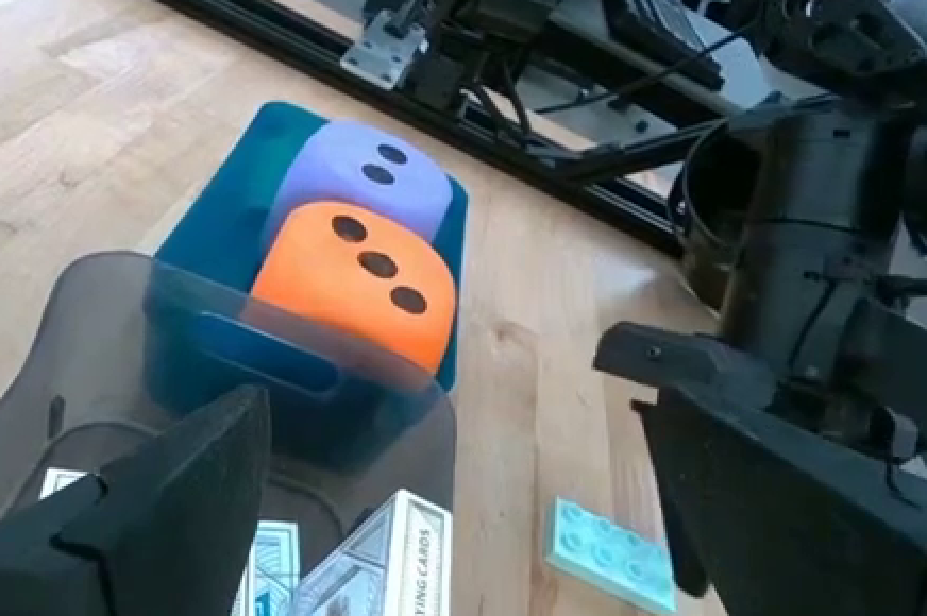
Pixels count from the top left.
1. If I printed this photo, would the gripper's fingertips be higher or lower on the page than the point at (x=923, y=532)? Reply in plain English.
In the photo, the gripper's fingertips appear higher than the point at (x=923, y=532).
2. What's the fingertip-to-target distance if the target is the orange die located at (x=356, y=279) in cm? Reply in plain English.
The straight-line distance between the gripper tips and the orange die located at (x=356, y=279) is 16.6 cm.
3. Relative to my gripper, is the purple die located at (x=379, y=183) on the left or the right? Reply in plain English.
Horizontally, the purple die located at (x=379, y=183) is offset from the gripper to the left.
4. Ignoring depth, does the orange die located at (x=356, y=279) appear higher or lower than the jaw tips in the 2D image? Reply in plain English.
In the 2D image, the orange die located at (x=356, y=279) appears higher than the jaw tips.
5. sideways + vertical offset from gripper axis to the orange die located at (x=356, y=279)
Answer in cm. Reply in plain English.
To center the orange die located at (x=356, y=279) on the tool axis, the gripper moves 2.6 cm left and 3.5 cm down.
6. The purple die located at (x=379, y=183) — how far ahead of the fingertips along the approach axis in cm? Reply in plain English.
Counting only the direction the gripper points, the purple die located at (x=379, y=183) is ahead of the jaw tips by 23.4 cm.
